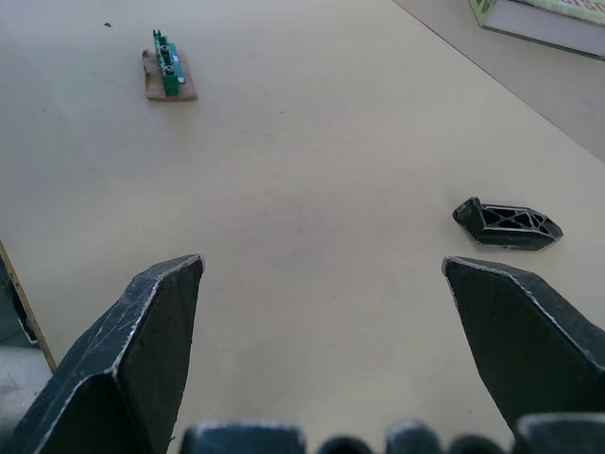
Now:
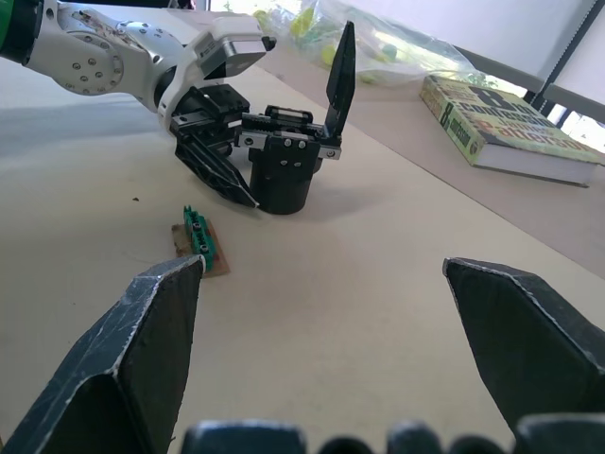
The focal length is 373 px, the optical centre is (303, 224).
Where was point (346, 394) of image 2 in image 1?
[290, 204]
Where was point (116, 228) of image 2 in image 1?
[85, 48]
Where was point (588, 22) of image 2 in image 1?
out of view
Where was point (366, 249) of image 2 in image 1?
[340, 93]
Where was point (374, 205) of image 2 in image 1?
[360, 55]
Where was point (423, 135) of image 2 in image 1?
out of view
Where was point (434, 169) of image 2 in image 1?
[436, 27]
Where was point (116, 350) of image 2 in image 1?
on the gripper
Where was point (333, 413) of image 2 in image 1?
[274, 216]
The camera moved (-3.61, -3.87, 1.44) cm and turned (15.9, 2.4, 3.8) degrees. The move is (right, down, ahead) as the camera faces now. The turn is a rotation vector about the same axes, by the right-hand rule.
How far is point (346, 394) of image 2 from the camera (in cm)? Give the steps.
In image 1: (290, 204)
Lens distortion: small
Without the rotation = (290, 204) rotated by (-15.9, -2.4, -3.8) degrees = (276, 310)
Disparity in y = 310 − 394 = -84 px
Pixels from centre = 310 − 224 = 86 px
Depth = (focal length × move down − pixels from centre × move ahead) / disparity = (373 × (-3.87) − 86 × 1.44) / (-84) = (-1443.51 − 123.84) / (-84) = -1567.35 / (-84) = 18.7 cm
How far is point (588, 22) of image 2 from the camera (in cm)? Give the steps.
In image 1: out of view, so can't triangulate
Depth ≈ 72.2 cm
